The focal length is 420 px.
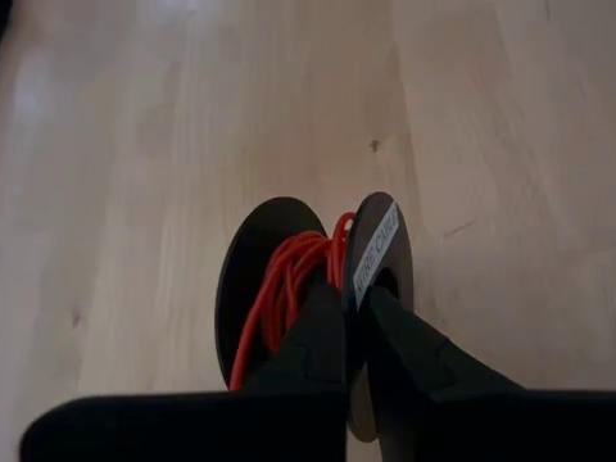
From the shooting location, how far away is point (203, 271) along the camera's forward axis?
192 mm

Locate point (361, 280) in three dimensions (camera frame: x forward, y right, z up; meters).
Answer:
(0.099, 0.013, -0.012)

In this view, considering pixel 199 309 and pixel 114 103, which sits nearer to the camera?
pixel 199 309

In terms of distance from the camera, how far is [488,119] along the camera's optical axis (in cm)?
16.0

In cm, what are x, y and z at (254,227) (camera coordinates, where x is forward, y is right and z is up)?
(12.4, -1.6, 0.1)

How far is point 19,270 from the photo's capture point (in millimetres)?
248

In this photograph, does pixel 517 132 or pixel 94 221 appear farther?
pixel 94 221

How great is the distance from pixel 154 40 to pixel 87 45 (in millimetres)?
69

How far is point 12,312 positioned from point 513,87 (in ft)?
0.920

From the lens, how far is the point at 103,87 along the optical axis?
10.90 inches

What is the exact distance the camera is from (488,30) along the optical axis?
6.81 inches

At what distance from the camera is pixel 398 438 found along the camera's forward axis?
73mm

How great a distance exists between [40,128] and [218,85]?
0.488 ft

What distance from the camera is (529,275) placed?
13.6cm

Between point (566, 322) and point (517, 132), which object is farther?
point (517, 132)

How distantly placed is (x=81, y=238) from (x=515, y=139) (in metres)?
0.224

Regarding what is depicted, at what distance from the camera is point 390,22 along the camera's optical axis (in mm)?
196

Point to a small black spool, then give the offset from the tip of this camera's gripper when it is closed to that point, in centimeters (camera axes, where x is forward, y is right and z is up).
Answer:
(294, 289), offset (0.3, -1.8, 0.4)
